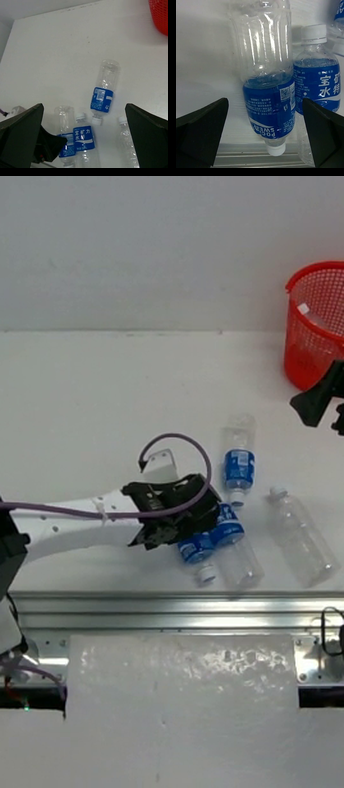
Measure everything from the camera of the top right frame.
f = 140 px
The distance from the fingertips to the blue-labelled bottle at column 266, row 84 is 1.9 cm.
